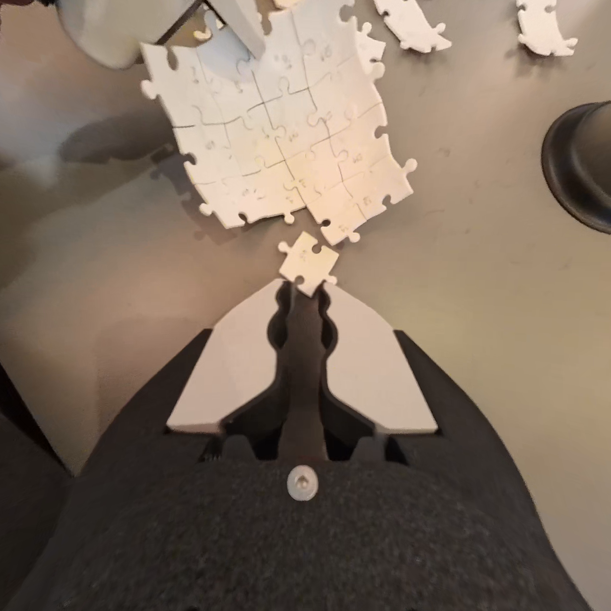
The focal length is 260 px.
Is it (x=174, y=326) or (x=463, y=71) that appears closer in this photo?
(x=174, y=326)

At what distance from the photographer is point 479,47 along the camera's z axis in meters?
0.174

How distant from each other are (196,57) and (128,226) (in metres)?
0.089

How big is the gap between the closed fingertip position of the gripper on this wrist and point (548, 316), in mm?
145

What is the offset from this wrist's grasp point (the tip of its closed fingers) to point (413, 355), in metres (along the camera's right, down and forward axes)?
(0.036, 0.027, -0.059)

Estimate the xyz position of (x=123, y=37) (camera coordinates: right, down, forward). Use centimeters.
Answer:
(-6.7, -9.9, 9.5)

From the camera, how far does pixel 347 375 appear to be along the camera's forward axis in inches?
2.99

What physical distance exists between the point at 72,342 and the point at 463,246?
0.226 m

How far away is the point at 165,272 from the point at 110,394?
0.069 metres

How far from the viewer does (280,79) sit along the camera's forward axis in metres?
0.126

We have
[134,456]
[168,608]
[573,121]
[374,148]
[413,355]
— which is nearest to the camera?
[168,608]

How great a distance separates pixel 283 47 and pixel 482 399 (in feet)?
0.675

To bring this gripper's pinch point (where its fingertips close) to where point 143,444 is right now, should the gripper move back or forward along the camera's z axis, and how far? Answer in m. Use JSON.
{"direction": "back", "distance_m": 0.085}

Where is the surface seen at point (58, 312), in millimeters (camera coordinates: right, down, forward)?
(-132, 4, 137)

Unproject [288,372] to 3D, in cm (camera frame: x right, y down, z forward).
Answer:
(-0.9, 3.6, 13.8)

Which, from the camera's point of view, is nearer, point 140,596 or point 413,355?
point 140,596

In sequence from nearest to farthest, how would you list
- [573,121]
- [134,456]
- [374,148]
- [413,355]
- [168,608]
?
[168,608], [134,456], [413,355], [374,148], [573,121]

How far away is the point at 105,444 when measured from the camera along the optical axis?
5.8 centimetres

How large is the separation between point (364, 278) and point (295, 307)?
1.71 inches

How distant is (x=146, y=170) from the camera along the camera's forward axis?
0.151m

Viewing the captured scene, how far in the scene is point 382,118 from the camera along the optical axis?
0.128m

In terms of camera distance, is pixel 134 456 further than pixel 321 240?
No

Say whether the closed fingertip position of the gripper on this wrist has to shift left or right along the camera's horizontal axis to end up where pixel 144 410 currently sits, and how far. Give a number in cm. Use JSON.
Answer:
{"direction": "left", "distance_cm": 4.1}

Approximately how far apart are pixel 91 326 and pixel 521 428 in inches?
9.44

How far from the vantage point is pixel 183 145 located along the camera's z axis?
117mm

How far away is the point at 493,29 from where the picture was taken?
0.578 feet

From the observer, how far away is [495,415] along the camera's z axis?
0.463 feet
